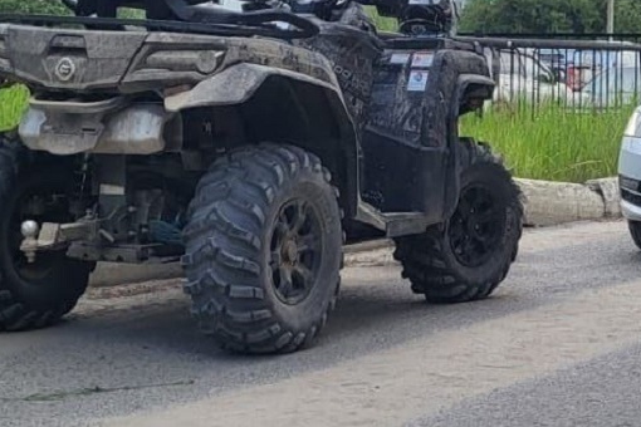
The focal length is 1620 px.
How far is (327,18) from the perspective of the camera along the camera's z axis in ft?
23.3

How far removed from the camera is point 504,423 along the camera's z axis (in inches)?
205

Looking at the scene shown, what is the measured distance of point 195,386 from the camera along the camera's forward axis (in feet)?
18.8

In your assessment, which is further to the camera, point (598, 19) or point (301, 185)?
point (598, 19)

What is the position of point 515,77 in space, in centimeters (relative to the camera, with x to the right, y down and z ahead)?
(166, -116, 1370)

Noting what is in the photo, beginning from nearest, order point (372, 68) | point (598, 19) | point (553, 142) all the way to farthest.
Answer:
point (372, 68)
point (553, 142)
point (598, 19)

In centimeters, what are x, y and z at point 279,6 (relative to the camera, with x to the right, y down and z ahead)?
(-18, -89, 690)

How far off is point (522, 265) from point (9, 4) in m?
5.66

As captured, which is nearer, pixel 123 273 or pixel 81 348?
pixel 81 348

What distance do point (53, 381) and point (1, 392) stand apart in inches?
9.6

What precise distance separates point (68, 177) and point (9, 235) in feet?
1.22

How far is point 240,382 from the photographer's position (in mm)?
5810

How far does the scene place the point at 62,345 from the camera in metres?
6.46

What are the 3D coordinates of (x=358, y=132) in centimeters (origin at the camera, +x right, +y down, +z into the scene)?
(17, -35, 703)

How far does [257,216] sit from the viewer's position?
19.3 ft

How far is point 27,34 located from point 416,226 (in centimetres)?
194

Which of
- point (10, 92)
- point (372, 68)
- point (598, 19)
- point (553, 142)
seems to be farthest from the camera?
point (598, 19)

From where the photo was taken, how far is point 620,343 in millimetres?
6702

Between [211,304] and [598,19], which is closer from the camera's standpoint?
[211,304]

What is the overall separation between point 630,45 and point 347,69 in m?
8.21

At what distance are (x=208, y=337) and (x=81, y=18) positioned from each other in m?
1.33

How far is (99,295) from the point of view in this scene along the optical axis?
7834mm

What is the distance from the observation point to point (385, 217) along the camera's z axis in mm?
6890
